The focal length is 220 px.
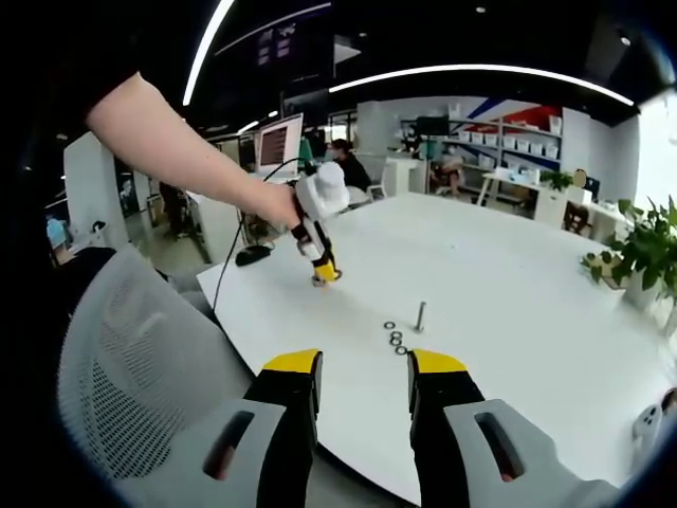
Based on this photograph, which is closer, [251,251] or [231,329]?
[231,329]

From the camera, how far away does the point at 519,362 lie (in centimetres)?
25.0

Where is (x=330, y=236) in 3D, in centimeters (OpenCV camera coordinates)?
(-7.6, -5.8, 72.2)

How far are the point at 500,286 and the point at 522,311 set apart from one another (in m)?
0.094

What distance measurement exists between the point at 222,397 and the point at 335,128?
264.82 inches

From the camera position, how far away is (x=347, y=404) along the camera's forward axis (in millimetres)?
238

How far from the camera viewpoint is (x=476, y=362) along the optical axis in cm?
27.2

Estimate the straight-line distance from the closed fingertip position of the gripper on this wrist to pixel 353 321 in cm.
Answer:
26.0

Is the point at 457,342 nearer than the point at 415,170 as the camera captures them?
Yes

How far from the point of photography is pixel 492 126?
3847 millimetres

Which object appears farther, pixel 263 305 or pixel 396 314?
pixel 263 305

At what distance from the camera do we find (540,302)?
363 millimetres

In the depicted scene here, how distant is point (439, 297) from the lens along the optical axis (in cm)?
42.1

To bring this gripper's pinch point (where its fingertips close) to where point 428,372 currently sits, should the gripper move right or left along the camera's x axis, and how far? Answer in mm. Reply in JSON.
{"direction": "right", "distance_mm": 21}

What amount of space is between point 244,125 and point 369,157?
12.706 ft

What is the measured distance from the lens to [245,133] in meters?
4.231

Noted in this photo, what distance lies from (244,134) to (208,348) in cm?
544.7

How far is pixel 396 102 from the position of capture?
5068 millimetres

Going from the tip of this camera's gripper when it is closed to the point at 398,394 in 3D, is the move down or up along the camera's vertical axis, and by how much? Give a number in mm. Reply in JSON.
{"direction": "down", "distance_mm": 127}

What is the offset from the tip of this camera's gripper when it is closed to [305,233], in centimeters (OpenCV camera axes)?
(-8.4, -8.7, 19.8)

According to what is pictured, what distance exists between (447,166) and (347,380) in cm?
471.3

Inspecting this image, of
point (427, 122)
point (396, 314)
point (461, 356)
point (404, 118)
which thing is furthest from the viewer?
point (404, 118)

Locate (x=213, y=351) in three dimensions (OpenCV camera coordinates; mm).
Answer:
(-225, 156, 281)

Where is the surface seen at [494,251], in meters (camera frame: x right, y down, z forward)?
(0.425, -0.009, 0.583)

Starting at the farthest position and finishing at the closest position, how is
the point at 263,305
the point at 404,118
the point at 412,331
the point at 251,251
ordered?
the point at 404,118
the point at 251,251
the point at 263,305
the point at 412,331

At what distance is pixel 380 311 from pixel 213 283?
42.8cm

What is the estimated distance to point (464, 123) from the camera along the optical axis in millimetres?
4290
